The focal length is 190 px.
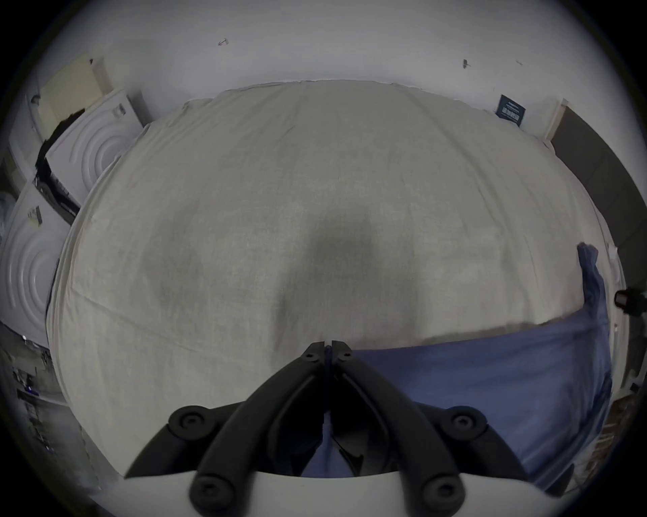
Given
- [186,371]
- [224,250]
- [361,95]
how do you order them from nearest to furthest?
[186,371] < [224,250] < [361,95]

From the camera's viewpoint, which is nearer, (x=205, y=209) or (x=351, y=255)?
(x=351, y=255)

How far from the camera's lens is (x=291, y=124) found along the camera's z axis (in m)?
0.257

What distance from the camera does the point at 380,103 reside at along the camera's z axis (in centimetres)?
30.3

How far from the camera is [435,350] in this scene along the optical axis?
12.0 cm

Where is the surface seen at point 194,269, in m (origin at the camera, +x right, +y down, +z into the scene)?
(-0.116, 0.009, 0.147)

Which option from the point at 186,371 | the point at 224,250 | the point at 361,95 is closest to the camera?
the point at 186,371

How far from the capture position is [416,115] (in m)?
0.276

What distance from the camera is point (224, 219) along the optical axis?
0.169m

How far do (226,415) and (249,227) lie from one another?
14.6 centimetres

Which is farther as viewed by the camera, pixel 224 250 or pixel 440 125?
pixel 440 125

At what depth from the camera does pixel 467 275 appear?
132 mm

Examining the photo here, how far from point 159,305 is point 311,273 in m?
0.148

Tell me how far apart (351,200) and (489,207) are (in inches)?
6.67

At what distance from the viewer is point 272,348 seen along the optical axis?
11.8 cm

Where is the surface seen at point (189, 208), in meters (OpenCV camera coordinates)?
(-0.155, -0.058, 0.182)

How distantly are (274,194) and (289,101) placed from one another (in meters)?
0.322

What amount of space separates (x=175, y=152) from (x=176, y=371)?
38.2 cm

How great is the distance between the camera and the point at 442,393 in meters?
0.101

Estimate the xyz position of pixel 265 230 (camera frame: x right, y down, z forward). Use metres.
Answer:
(-0.051, -0.025, 0.160)

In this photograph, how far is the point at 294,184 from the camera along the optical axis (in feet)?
0.603

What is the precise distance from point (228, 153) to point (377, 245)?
0.244 metres

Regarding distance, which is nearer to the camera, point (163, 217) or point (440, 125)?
point (163, 217)
